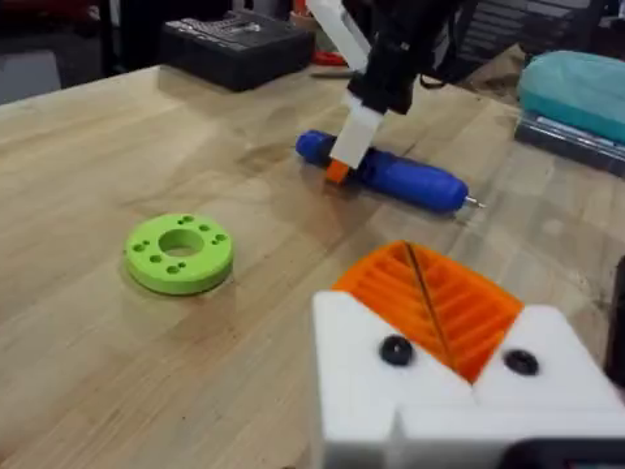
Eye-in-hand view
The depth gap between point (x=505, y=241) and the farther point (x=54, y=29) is 254.9 centimeters.
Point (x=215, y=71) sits 71.8 centimeters from the camera.
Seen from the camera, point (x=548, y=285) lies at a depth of 47.5 centimeters.
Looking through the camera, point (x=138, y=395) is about 30.1 centimeters away.
